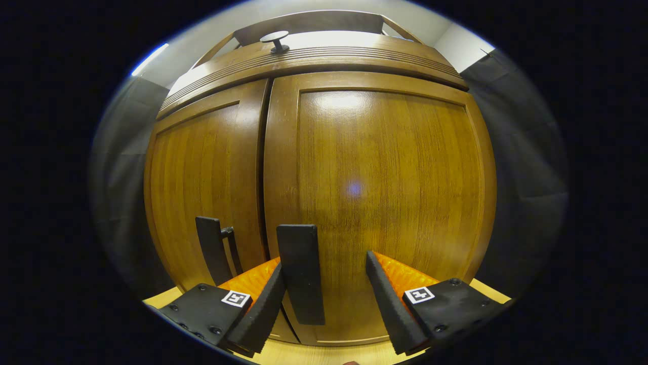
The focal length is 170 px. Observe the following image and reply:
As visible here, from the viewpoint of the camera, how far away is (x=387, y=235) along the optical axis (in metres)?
0.118

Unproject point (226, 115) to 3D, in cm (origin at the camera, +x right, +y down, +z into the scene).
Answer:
(-10.1, -8.1, 12.7)

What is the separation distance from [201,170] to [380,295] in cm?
19.3

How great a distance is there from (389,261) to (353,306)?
8.1 cm

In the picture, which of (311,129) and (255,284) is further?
(311,129)

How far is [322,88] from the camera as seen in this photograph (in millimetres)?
120

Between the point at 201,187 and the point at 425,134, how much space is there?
0.222 m

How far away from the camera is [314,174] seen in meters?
0.121

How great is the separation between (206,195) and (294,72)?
0.167m

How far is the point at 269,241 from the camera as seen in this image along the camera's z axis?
0.121 m

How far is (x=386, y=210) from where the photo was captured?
11.8cm

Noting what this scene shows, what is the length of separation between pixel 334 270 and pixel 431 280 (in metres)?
0.080

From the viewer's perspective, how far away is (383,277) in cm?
8.1

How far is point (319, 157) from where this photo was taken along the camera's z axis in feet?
0.396

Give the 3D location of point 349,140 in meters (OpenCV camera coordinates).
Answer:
(0.019, -0.041, 0.120)

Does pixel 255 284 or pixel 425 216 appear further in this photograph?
pixel 425 216

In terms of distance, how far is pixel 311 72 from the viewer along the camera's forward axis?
0.410 ft

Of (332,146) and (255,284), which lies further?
(332,146)

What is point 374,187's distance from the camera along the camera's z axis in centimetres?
11.9

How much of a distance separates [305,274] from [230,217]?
86mm

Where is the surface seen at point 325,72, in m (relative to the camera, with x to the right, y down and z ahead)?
(0.000, -0.125, 0.120)
